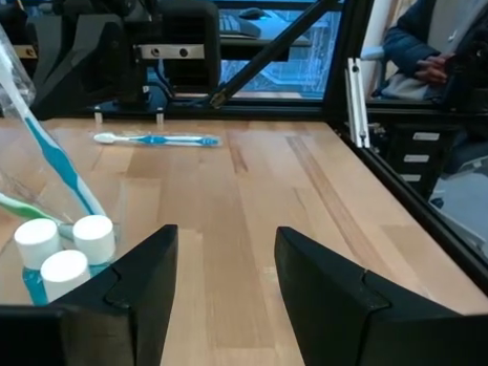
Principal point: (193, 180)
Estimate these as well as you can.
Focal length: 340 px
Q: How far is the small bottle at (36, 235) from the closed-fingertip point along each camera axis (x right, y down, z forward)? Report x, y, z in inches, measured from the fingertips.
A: (-3.8, 0.4, 3.0)
